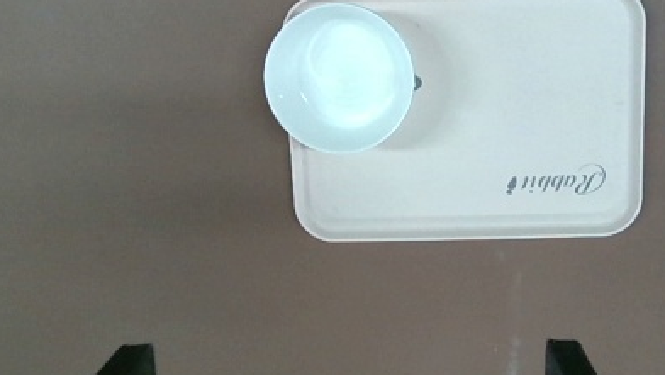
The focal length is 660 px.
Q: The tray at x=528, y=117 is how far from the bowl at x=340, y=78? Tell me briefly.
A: Straight line: 16.6 centimeters.
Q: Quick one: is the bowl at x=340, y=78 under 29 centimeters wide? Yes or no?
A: Yes.
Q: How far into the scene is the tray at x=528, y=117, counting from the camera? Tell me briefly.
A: About 57.2 centimeters from the camera.
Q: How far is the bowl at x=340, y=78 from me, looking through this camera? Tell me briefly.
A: Estimated at 55.9 centimeters.
